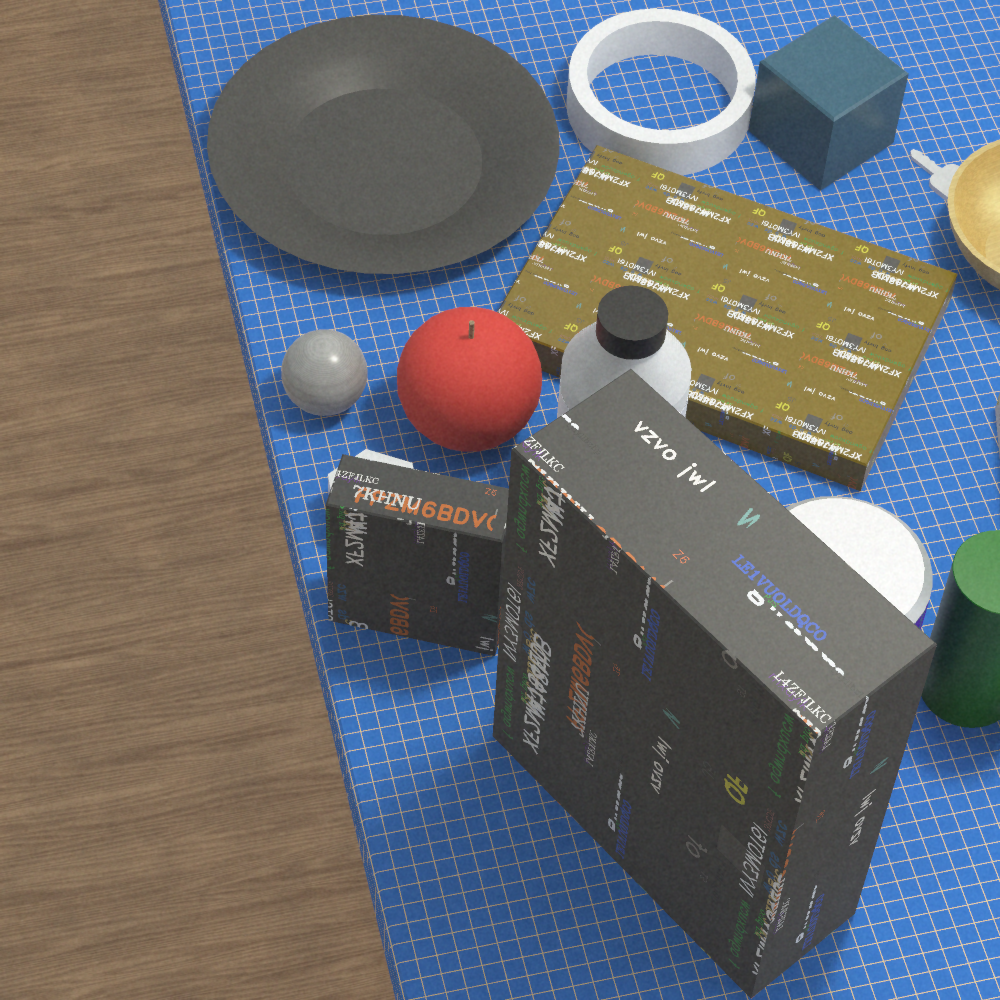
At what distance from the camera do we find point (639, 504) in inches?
39.49

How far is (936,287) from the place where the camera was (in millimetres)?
1314

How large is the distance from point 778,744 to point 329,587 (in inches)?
11.13

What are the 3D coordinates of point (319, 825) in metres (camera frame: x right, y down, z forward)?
(-0.145, 0.261, 2.213)

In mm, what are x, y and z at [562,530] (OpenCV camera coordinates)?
(23, 11, 1020)

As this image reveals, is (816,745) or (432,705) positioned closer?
(816,745)

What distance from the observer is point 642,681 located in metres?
1.03

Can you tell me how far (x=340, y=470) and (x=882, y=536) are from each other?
0.23 meters

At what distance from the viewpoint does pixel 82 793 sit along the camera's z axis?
87.49 inches

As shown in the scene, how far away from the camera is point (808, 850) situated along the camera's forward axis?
3.388ft

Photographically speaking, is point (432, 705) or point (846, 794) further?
point (432, 705)

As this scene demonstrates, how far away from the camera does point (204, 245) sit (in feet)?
8.41

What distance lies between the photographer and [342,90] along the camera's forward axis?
1.40 m

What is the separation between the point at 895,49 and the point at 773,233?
0.17m

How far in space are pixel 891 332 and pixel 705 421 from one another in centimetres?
10.0

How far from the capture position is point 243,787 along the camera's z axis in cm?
223.1

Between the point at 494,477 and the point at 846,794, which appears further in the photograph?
the point at 494,477
